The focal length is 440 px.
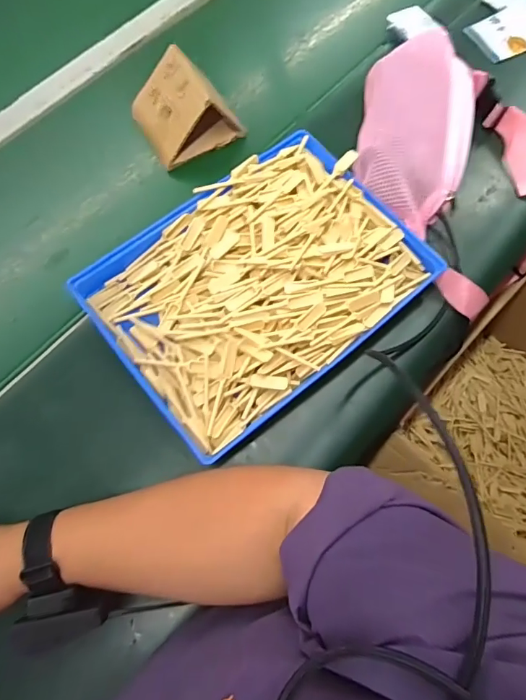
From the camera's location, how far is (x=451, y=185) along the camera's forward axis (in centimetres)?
48.9

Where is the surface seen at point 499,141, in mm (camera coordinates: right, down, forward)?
(304, -268, 570)

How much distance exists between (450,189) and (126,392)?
1.375 ft

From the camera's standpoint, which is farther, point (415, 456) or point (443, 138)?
point (415, 456)

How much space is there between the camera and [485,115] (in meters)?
0.569

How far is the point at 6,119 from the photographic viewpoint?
1.867 feet

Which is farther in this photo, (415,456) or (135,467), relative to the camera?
(415,456)

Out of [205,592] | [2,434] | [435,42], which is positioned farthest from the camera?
[435,42]

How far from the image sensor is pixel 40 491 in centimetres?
41.5

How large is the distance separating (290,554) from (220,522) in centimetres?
7.4

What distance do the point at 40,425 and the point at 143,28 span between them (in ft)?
1.882

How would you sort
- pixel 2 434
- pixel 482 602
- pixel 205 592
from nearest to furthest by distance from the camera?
1. pixel 482 602
2. pixel 205 592
3. pixel 2 434

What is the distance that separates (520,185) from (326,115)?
0.272 m

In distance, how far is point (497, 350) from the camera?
2.944ft

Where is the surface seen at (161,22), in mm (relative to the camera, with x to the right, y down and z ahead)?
(-148, -479, 650)

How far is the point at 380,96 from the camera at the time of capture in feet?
1.780

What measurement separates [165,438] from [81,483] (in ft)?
0.327

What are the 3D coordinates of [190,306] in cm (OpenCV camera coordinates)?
(-7.4, -4.5, 45.5)

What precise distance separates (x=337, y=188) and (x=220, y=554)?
0.385 metres

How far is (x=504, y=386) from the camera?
0.851 metres

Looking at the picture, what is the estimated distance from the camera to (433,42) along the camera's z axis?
1.768 ft

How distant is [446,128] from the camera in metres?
0.497

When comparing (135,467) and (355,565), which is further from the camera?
(135,467)
